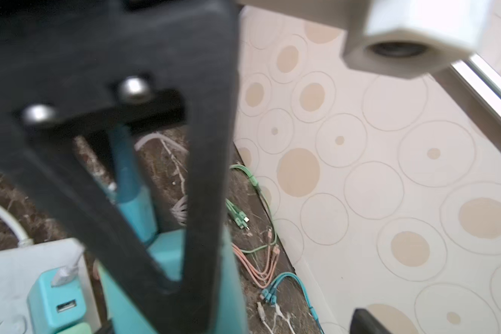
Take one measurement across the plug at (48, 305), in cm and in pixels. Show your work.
Real span ≈ 4.3 cm
Opposite edges: (29, 311), (83, 297)
Apparent span = √((83 − 29)² + (311 − 297)²) = 56 px
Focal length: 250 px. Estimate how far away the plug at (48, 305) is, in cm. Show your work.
Depth = focal length × real span ÷ apparent span = 250 × 4.3 ÷ 56 = 19.2 cm
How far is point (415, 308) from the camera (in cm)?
44.0
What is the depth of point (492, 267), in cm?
37.9
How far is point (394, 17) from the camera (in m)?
0.07
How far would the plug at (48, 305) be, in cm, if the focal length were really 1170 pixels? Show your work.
Depth = focal length × real span ÷ apparent span = 1170 × 4.3 ÷ 56 = 89.8 cm
